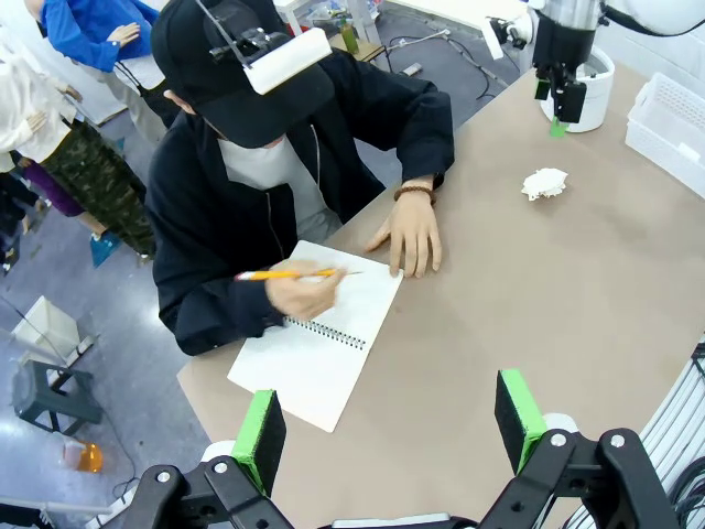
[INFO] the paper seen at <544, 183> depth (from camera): 613 millimetres
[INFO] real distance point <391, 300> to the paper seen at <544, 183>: 329 millimetres
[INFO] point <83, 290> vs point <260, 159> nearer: point <260, 159>
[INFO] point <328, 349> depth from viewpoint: 610 millimetres
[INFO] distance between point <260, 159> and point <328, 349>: 330 millimetres
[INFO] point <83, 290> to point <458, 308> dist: 2417 millimetres
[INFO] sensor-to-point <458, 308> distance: 585 millimetres
